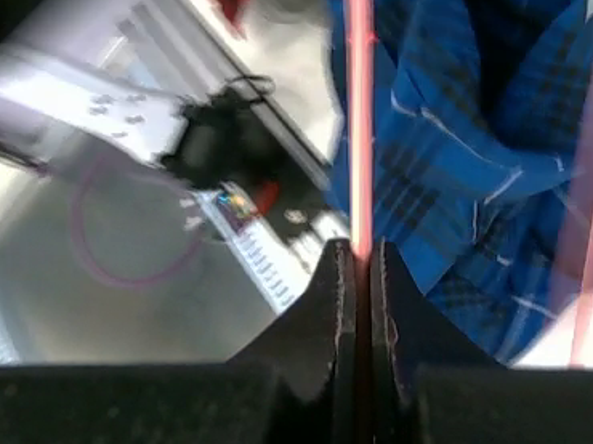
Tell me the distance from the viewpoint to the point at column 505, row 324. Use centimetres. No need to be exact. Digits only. 49
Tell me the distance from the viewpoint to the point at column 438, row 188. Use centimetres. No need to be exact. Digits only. 37
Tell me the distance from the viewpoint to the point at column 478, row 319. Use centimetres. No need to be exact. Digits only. 48
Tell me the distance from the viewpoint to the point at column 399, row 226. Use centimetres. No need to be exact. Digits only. 39
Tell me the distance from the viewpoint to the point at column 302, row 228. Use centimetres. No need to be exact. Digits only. 66
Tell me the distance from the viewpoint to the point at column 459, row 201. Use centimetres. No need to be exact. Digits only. 37
